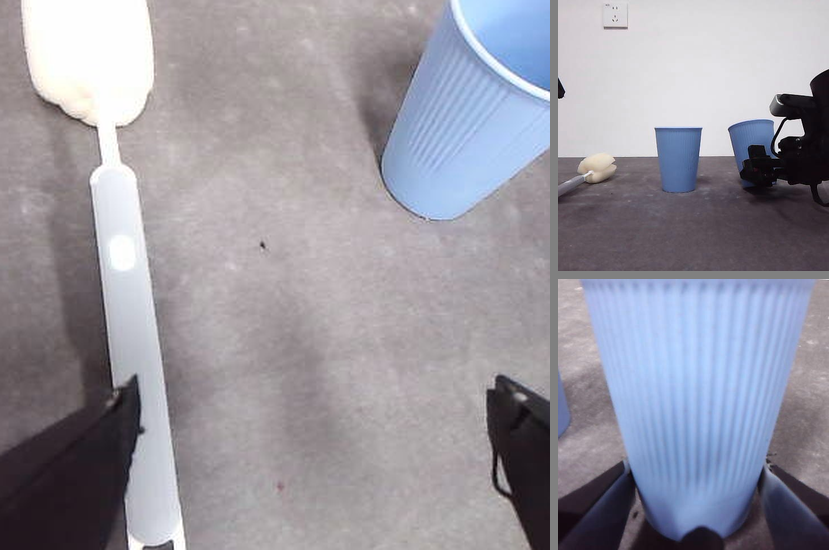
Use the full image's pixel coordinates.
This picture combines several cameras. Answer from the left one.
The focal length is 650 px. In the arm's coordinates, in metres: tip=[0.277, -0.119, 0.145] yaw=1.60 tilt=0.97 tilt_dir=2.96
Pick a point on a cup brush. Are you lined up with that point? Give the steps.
Cup brush: pixel (122, 285)
Where the gripper would land if it went straight down: (213, 533)
Error right in the picture ≈ -0.048 m
Error up in the picture ≈ 0.084 m
Picture right, in the arm's axes = (cos(yaw), sin(yaw)) = (cos(1.60), sin(1.60)) = (-0.029, 1.000)
Picture up, in the arm's axes = (-sin(yaw), cos(yaw)) = (-1.000, -0.029)
Move = error right · picture right + error up · picture up = -0.048 · (-0.029, 1.000) + 0.084 · (-1.000, -0.029) = (-0.083, -0.050) m
Target = tip + move = (0.277, -0.119) + (-0.083, -0.050) = (0.194, -0.169) m
Distance to move = √((-0.083)² + (-0.050)²) = 0.097 m
Lined up (within 0.02 m)? 0.097 ≥ 0.02, so no
